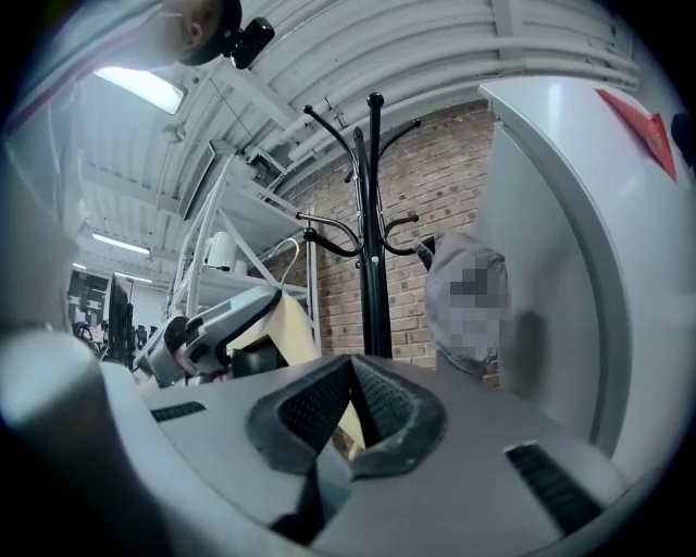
(1) What is the distance between the surface at (340, 357) and the surface at (262, 166), measured point to point in cm?
Solution: 193.2
(2) Not the pixel distance, the real one: how far is the surface at (263, 271) from the surface at (368, 388) in cm?
Solution: 71.5
(3) Tell me how far into the scene the surface at (223, 162) sits, measured from the camera. Measure in cm.
Solution: 112.1
